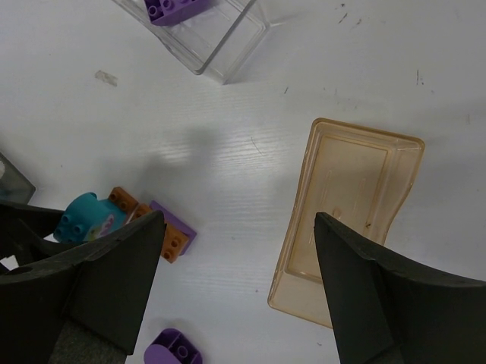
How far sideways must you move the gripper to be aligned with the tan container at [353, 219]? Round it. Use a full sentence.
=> To be in line with the tan container at [353, 219], the fingertips should slide 4 in right.
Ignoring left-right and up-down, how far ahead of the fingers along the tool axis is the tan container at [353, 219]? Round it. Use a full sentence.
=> Along the tool axis, the tan container at [353, 219] sits beyond the tool tip by 3 in.
